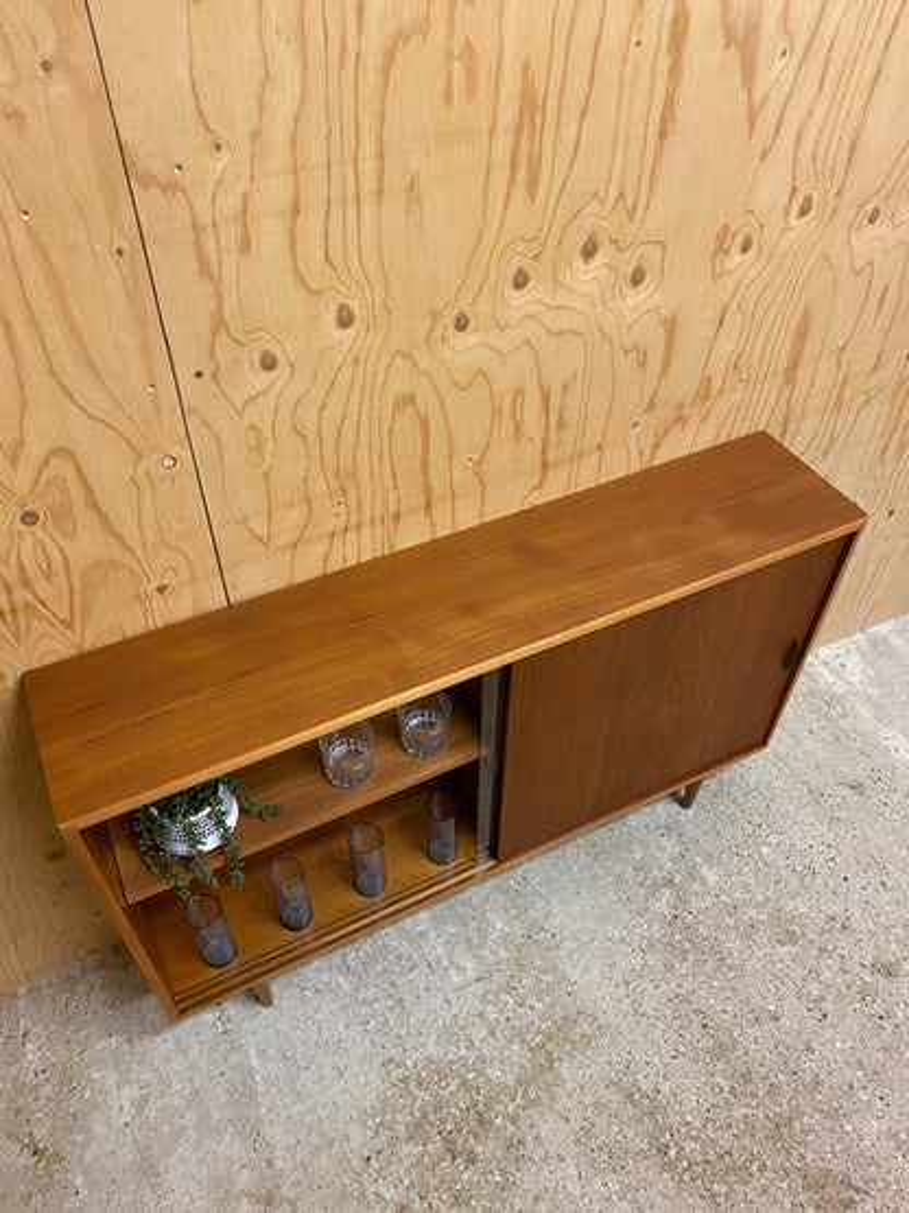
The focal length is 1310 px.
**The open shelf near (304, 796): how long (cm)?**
60 centimeters.

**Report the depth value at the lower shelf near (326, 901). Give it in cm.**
227 centimeters.

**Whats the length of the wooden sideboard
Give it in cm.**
133 centimeters.

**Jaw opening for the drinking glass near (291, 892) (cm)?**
5 centimeters.

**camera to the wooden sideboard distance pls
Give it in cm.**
194 centimeters.

